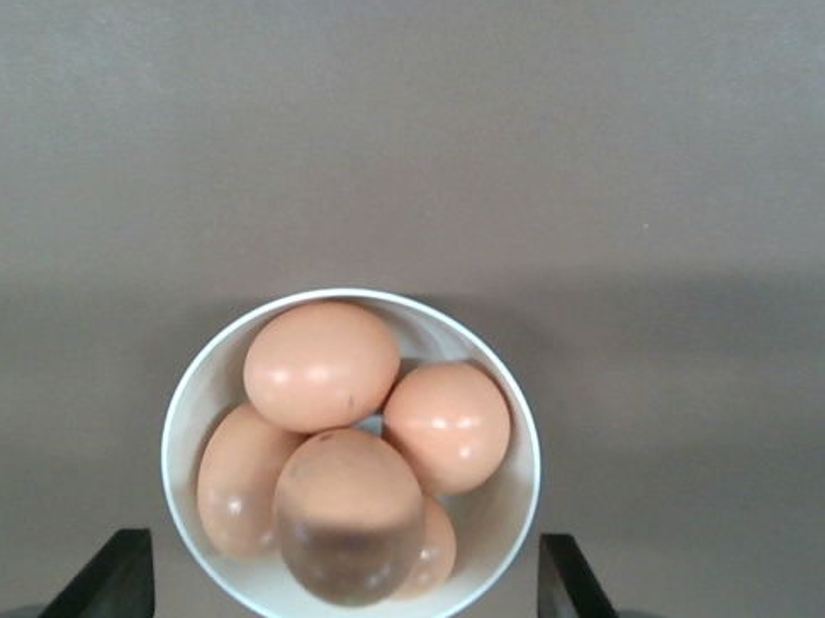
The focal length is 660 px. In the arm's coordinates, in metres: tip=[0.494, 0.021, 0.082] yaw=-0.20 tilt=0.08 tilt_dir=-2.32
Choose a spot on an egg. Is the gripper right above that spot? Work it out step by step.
Egg: pixel (347, 500)
Spot straight below the gripper: (356, 520)
Offset right in the picture: about -0.003 m
Offset up in the picture: about 0.005 m
Picture right, in the arm's axes = (cos(yaw), sin(yaw)) = (cos(-0.20), sin(-0.20)) = (0.980, -0.199)
Picture up, in the arm's axes = (-sin(yaw), cos(yaw)) = (0.199, 0.980)
Move = offset right * picture right + offset up * picture up = -0.003 * (0.980, -0.199) + 0.005 * (0.199, 0.980) = (-0.002, 0.005) m
New position = tip + move = (0.494, 0.021) + (-0.002, 0.005) = (0.492, 0.026) m
Distance to move = sqrt((-0.002)^2 + 0.005^2) = 0.005 m
Lined up (within 0.02 m)? 0.005 < 0.02, so yes
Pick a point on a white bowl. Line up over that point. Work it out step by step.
White bowl: pixel (494, 513)
Spot straight below the gripper: (356, 520)
Offset right in the picture: about 0.042 m
Offset up in the picture: about -0.020 m
Picture right, in the arm's axes = (cos(yaw), sin(yaw)) = (cos(-0.20), sin(-0.20)) = (0.980, -0.199)
Picture up, in the arm's axes = (-sin(yaw), cos(yaw)) = (0.199, 0.980)
Move = offset right * picture right + offset up * picture up = 0.042 * (0.980, -0.199) + (-0.020) * (0.199, 0.980) = (0.037, -0.028) m
New position = tip + move = (0.494, 0.021) + (0.037, -0.028) = (0.531, -0.007) m
Distance to move = sqrt(0.037^2 + (-0.028)^2) = 0.046 m
Already lined up (within 0.02 m)? 0.046 >= 0.02, so no
